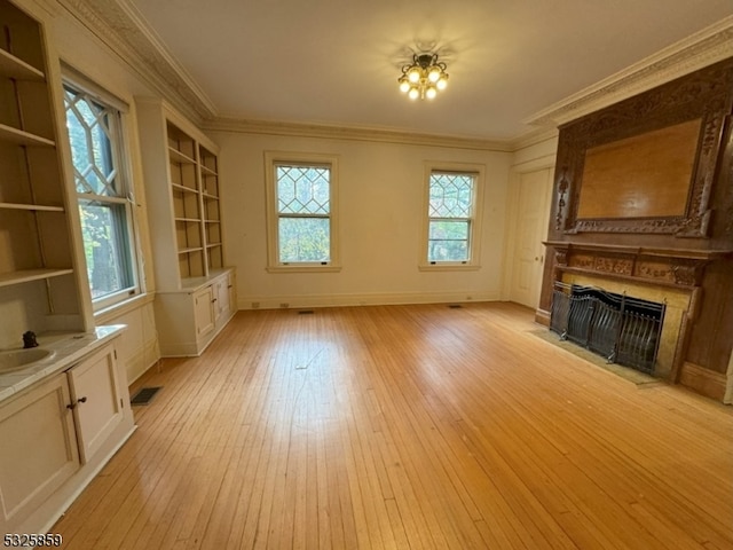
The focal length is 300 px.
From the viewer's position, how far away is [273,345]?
351 centimetres

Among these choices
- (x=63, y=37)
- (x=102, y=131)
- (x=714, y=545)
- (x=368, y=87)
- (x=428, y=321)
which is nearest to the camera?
(x=714, y=545)

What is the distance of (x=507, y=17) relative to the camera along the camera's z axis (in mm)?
2213

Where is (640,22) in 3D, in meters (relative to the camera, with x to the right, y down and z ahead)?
(2.02, -1.86, 2.24)

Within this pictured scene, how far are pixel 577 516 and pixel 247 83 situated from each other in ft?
14.4

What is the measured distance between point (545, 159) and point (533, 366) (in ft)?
10.9

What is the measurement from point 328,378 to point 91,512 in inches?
64.4

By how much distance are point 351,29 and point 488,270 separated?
4.52 m

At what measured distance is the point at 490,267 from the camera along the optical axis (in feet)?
18.7

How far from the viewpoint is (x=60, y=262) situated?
1.83m

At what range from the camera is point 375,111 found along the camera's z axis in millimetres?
4090

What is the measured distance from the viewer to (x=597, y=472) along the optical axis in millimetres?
1732

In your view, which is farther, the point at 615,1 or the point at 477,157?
the point at 477,157

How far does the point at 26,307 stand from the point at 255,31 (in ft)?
8.09

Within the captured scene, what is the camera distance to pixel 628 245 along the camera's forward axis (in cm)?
313

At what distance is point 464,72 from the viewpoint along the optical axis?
119 inches

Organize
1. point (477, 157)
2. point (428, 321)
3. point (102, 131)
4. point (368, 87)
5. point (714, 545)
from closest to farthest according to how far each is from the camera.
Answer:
1. point (714, 545)
2. point (102, 131)
3. point (368, 87)
4. point (428, 321)
5. point (477, 157)

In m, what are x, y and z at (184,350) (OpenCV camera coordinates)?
(-1.88, 0.78, 3.16)

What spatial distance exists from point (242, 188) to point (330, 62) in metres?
2.47

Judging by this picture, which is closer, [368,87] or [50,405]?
[50,405]

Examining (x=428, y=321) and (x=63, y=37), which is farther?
(x=428, y=321)

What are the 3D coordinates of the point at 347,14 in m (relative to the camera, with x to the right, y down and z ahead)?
(-0.14, -1.88, 2.20)

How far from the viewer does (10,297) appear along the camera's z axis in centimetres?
168
